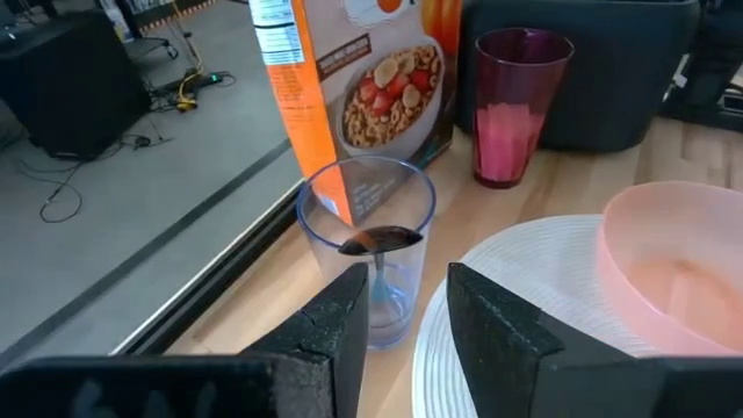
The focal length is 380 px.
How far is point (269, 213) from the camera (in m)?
0.421
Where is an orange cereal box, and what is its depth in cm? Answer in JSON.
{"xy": [360, 53], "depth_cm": 32.9}
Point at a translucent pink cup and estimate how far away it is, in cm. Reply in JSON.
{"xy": [525, 53], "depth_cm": 41.4}
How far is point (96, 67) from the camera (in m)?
2.010
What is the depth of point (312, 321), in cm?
6.9
